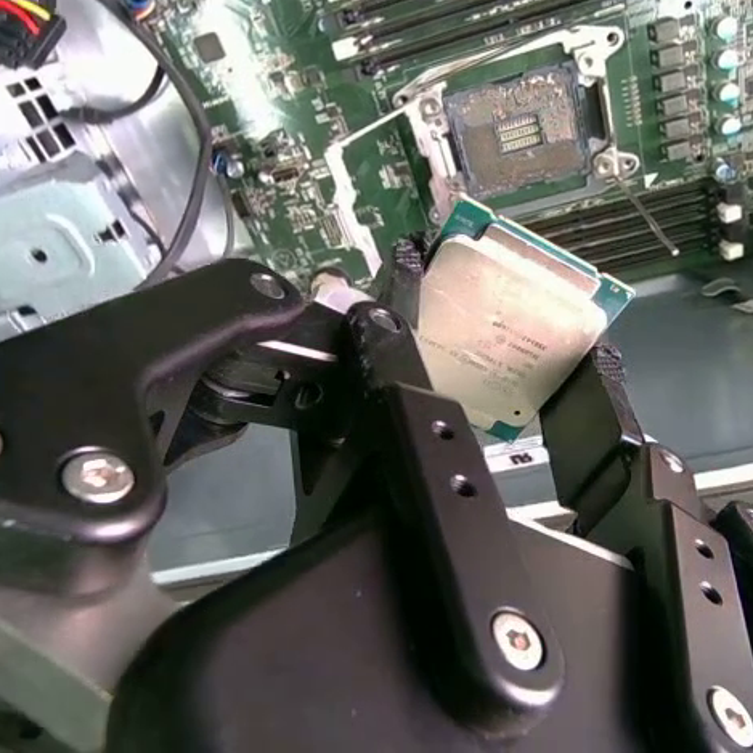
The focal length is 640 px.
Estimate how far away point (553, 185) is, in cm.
30.5
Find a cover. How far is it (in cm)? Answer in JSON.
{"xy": [378, 193], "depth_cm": 31.1}
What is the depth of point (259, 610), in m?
0.060
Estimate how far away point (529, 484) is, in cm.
24.3
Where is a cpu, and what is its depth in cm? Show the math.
Pixel: (511, 326)
Opposite edges: (421, 273), (572, 370)
Size in the image = √((572 - 421)² + (370 - 273)²) = 179 px
Physical size ≈ 4.3 cm
Depth = focal length × physical size / size in the image = 640 × 4.3 / 179 = 15.4 cm
